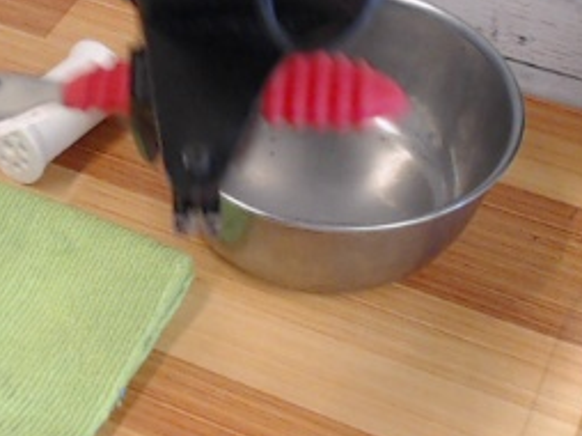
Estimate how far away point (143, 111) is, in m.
0.30
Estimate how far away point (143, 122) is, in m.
0.30
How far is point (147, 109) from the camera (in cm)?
29.5
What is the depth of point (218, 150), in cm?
27.2
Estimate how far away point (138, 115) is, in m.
0.30
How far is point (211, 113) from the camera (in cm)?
27.5
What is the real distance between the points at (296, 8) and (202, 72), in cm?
2.3
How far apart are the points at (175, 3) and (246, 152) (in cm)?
5.4
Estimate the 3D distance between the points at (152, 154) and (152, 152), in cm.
0.2
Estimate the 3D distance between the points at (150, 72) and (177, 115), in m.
0.02
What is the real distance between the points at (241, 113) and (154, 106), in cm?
2.5
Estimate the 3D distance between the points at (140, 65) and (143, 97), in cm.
0.8
